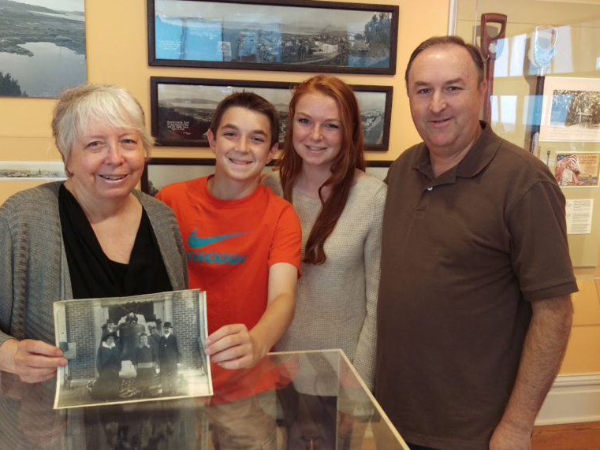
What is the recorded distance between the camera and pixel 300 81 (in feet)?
9.34

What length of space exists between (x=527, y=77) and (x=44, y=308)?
8.88 feet

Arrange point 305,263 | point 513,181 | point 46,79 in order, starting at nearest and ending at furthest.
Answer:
point 513,181
point 305,263
point 46,79

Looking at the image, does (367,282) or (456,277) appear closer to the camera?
(456,277)

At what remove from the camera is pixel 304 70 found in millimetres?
2828

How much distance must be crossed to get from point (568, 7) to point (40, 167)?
9.77 ft

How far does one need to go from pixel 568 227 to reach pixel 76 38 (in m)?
2.91

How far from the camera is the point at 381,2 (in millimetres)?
2854

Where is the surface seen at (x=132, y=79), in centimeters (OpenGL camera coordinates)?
(-85, 74, -270)

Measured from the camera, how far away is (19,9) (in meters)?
2.55

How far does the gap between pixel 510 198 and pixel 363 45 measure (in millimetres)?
1528

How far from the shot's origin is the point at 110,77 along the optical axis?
2689 millimetres

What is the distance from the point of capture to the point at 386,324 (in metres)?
1.94

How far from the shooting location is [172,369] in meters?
1.26

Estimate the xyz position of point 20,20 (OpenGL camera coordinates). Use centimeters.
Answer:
(-133, 97, -255)

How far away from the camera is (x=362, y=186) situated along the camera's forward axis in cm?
207

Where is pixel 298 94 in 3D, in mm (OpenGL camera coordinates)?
(-6, 506, -2065)

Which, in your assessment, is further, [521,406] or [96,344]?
[521,406]

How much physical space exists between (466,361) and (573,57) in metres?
2.12

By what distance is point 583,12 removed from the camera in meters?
2.98

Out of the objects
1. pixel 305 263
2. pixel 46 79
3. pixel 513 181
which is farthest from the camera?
pixel 46 79

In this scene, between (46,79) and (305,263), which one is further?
(46,79)

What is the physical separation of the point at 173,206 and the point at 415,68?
0.98 m
